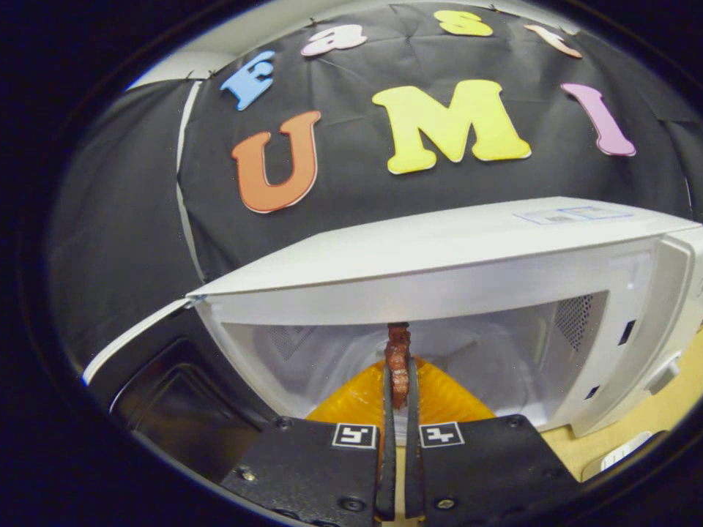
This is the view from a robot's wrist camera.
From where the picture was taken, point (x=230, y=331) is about 16.0 centimetres away.
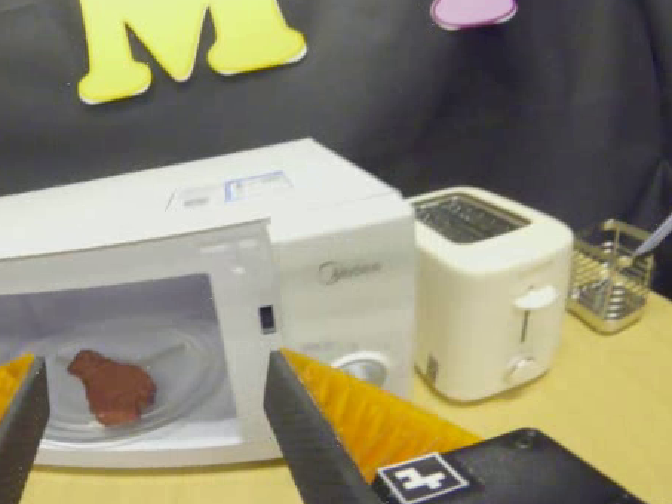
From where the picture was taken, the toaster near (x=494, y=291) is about 38.3 centimetres away.
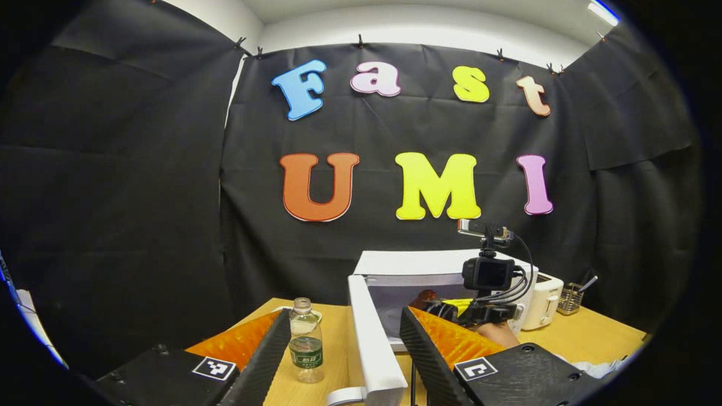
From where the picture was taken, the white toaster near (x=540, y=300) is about 41.4 centimetres away.
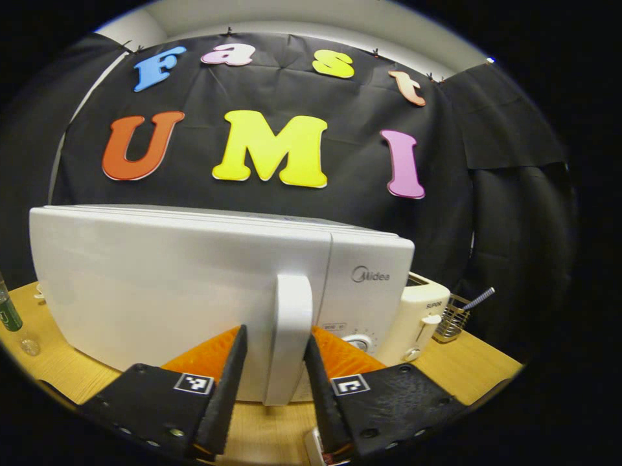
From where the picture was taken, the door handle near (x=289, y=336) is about 11.6 centimetres away.
